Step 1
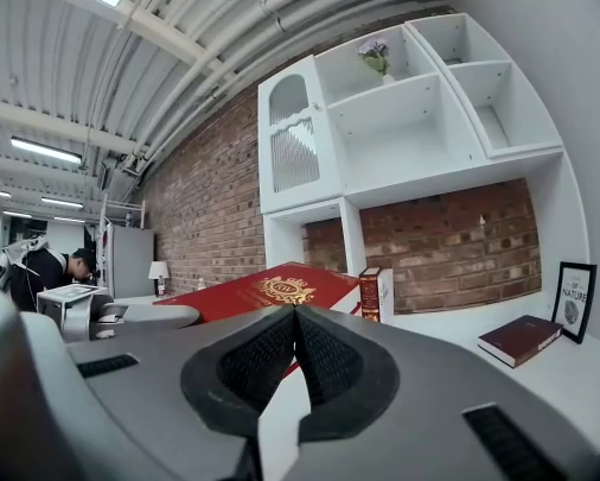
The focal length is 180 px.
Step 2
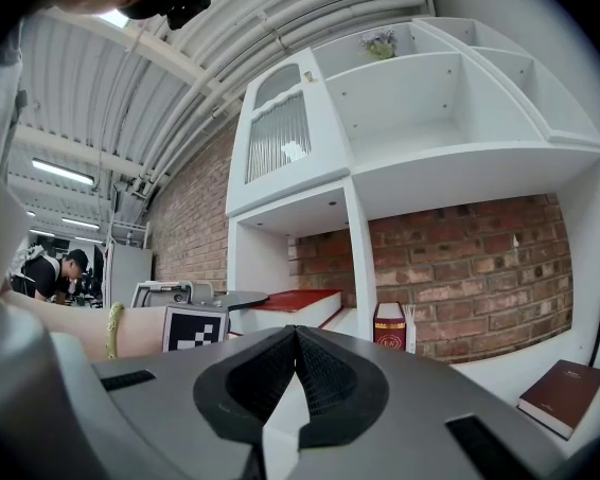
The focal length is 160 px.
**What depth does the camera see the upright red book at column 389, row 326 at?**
roughly 214 millimeters

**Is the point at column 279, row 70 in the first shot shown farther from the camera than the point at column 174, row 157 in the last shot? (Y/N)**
N

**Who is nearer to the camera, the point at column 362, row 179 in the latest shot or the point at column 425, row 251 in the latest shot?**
the point at column 362, row 179 in the latest shot

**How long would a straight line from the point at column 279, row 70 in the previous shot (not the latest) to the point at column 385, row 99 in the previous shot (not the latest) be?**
roughly 1097 millimeters

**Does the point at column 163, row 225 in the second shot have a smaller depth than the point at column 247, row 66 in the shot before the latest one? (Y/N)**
N

